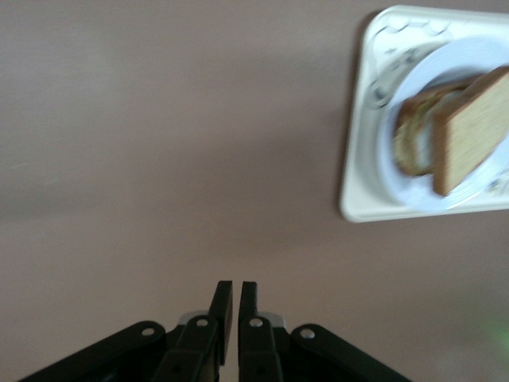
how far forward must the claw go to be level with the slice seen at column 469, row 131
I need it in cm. For the fingertips to be even with the slice seen at column 469, row 131, the arm must advance 17.5 cm.
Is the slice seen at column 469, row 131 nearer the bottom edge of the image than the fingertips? No.
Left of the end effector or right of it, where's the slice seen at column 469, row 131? In this image, the slice seen at column 469, row 131 sits on the gripper's right.
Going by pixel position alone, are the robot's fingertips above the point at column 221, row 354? Yes.
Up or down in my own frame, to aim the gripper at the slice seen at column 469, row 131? In the end effector's frame, the vertical direction toward the slice seen at column 469, row 131 is up.
